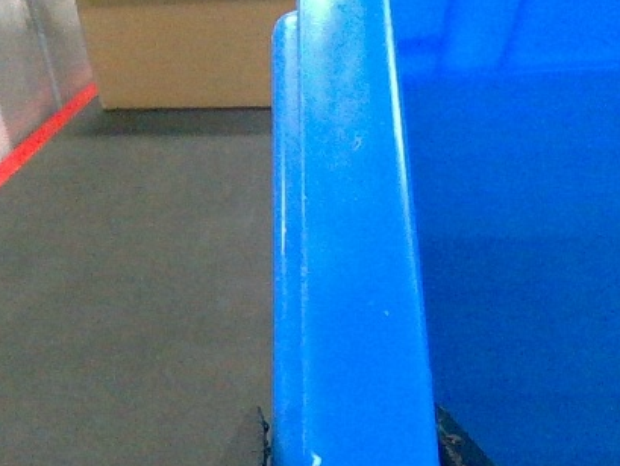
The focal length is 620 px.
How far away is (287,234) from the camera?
8.4cm

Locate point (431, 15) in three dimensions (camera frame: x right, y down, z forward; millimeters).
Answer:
(49, -87, 259)

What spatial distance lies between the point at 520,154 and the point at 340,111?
20.6 centimetres

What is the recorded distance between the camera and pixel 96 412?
17.96 inches

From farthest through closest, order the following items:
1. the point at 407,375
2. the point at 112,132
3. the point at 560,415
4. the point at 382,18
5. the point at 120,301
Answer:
1. the point at 112,132
2. the point at 120,301
3. the point at 560,415
4. the point at 382,18
5. the point at 407,375

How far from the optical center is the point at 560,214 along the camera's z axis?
266mm

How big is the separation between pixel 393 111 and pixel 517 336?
18.0 cm

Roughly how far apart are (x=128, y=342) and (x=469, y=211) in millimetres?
364

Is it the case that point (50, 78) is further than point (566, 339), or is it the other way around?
point (50, 78)

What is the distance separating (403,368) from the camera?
0.072m

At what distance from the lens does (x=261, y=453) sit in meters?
0.086

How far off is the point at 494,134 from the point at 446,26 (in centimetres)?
5.1

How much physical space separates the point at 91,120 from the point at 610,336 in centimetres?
96.3

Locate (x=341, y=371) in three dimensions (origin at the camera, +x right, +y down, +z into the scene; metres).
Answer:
(0.004, 0.017, 0.073)

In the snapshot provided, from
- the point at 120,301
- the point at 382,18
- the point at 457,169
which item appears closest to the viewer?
the point at 382,18

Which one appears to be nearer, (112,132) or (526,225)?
(526,225)

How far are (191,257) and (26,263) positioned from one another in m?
0.181

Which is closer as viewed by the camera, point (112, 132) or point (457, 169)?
point (457, 169)

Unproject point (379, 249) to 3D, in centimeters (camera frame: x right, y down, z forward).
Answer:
(0.9, 0.2, 7.9)

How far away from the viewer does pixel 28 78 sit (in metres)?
1.044

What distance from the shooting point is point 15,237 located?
0.710 meters

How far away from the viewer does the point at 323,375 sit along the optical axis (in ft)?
0.237

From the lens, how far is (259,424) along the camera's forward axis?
0.305 ft
